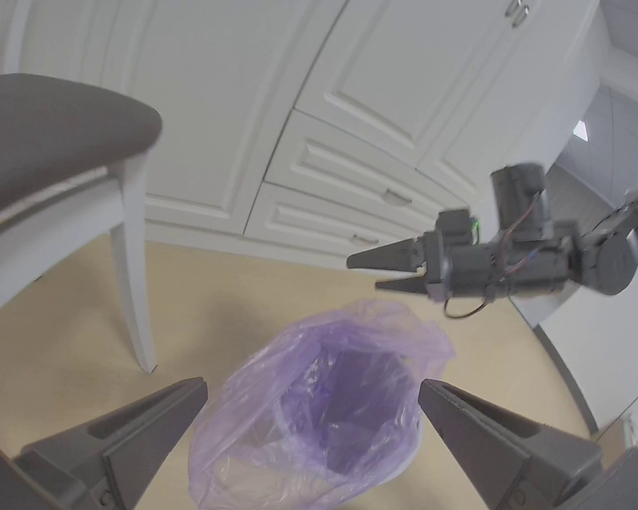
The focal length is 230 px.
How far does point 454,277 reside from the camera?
20.7 centimetres

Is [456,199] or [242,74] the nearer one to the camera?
[242,74]

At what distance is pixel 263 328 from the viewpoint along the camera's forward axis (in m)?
0.551

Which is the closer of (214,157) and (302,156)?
(214,157)

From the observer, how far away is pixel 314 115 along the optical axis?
476 millimetres

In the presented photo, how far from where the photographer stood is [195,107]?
0.393 metres

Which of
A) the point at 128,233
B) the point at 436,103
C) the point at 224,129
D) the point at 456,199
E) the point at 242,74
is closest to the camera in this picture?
the point at 128,233

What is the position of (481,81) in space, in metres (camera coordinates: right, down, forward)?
(0.454, -0.488, 0.489)

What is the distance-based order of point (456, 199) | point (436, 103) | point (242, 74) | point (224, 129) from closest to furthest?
point (242, 74) < point (224, 129) < point (436, 103) < point (456, 199)

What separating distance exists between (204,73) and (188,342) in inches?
21.39

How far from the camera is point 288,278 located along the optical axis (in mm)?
731

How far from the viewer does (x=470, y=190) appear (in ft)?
2.526

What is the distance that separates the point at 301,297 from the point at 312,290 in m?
0.057

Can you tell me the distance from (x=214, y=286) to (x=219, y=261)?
9.7 cm

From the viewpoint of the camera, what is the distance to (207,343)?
17.86 inches

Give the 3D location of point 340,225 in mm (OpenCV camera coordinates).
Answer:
(65, -92, 722)

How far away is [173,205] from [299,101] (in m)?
0.387

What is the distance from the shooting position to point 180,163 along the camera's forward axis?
0.460m

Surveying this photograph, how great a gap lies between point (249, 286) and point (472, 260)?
55.4cm

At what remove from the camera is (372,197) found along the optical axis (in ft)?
2.196

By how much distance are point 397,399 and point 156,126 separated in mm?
384

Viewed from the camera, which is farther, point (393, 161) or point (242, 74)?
point (393, 161)

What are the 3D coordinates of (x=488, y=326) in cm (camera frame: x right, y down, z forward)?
(99.6, 40.8, 116.4)
